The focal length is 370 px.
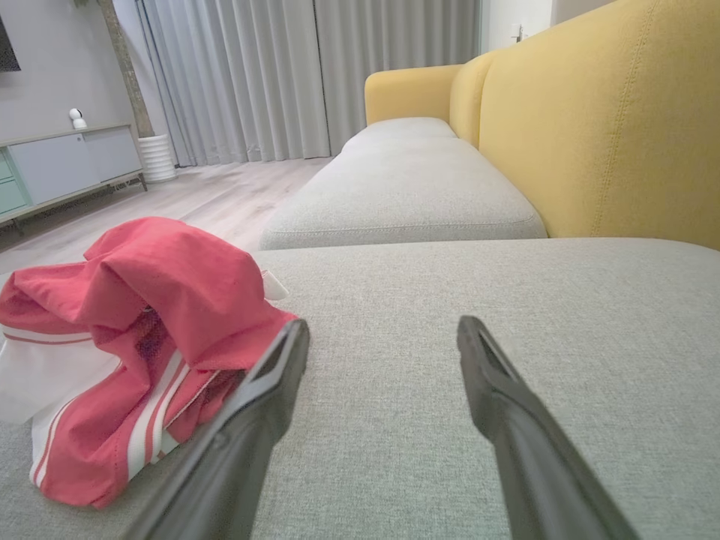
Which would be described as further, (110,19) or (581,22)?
(110,19)

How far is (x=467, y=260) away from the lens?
0.408m

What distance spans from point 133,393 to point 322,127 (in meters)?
3.934

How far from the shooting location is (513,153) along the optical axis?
1.011m

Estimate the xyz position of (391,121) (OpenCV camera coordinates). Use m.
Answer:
(0.224, -1.023, 2.634)

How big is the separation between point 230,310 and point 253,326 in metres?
0.025

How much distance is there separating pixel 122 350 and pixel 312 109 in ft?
12.869

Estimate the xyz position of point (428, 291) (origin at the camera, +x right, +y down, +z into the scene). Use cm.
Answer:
(6.5, 2.0, 34.4)

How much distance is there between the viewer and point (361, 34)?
136.44 inches

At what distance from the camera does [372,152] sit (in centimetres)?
128.5

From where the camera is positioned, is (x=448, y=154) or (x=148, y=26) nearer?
(x=448, y=154)

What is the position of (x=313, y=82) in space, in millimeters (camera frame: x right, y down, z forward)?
(-442, -1778, 3676)

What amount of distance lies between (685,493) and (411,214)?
57.9 centimetres

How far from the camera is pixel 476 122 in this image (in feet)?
5.395

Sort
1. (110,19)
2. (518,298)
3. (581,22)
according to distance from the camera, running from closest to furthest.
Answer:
(518,298)
(581,22)
(110,19)

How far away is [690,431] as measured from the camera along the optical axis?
0.189 m

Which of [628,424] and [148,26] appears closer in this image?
[628,424]

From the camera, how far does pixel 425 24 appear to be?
3.378 m

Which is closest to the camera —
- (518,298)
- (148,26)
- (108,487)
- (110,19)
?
(108,487)

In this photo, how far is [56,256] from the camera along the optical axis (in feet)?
5.896

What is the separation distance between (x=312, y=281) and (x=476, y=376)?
30.6 centimetres

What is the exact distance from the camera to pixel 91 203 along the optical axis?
2.864m

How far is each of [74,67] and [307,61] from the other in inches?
72.40
